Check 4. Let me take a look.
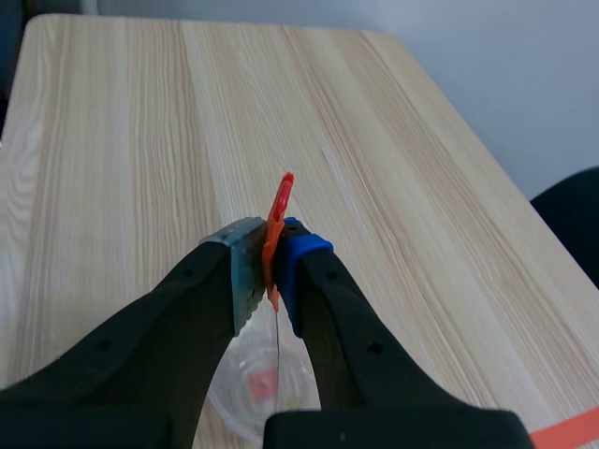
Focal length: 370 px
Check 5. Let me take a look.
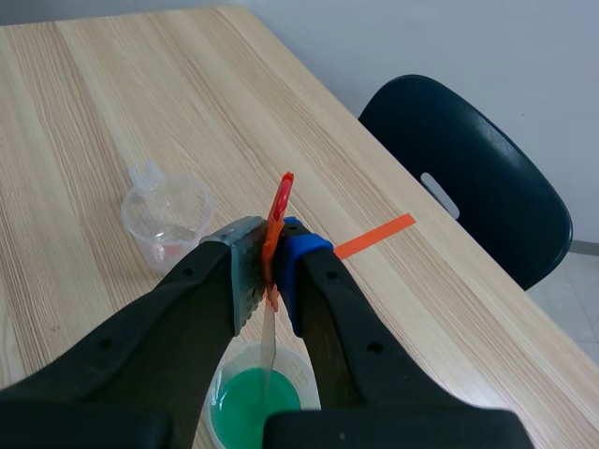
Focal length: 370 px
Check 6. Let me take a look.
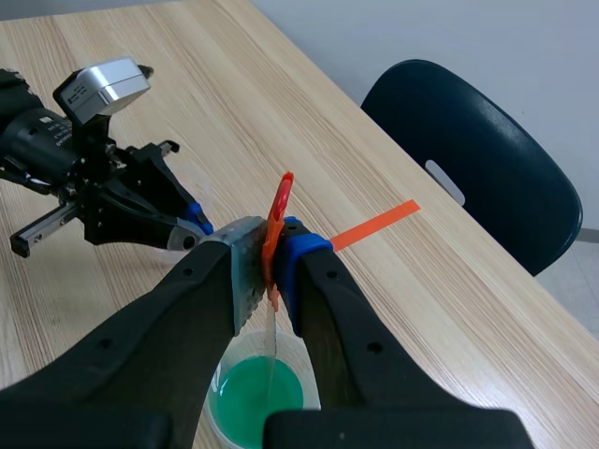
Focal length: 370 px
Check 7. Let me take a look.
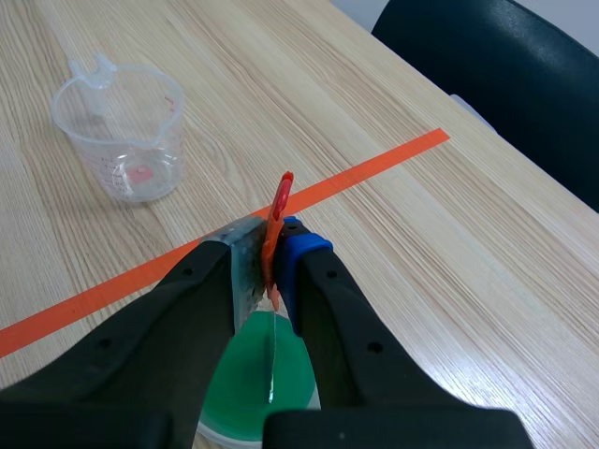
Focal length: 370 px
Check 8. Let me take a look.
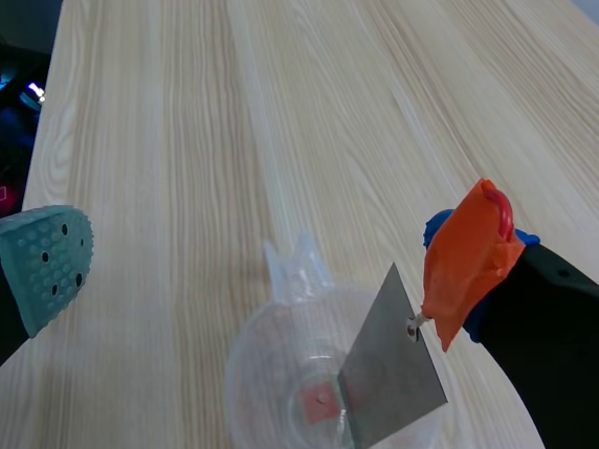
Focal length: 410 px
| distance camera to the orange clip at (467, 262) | 9 cm. |
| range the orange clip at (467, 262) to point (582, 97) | 39 cm. |
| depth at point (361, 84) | 40 cm. |
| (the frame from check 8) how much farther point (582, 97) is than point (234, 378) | 12 cm. |
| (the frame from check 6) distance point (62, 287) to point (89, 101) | 24 cm. |
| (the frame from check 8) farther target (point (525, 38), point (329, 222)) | Point (525, 38). |
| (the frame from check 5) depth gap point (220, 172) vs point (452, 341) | 9 cm. |
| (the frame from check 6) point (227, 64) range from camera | 66 cm. |
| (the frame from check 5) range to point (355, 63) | 93 cm. |
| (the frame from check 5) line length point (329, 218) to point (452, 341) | 22 cm. |
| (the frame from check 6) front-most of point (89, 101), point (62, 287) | Point (89, 101). |
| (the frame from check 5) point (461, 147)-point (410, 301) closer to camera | Point (410, 301). |
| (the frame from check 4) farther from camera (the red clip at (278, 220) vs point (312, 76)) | Point (312, 76). |
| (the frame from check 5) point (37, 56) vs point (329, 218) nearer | Point (329, 218). |
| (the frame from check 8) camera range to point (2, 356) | 8 cm. |
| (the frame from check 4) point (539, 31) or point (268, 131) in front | Point (268, 131). |
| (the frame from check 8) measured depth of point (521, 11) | 45 cm. |
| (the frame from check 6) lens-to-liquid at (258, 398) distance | 34 cm. |
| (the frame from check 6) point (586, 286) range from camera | 138 cm. |
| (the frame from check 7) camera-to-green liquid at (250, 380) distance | 24 cm. |
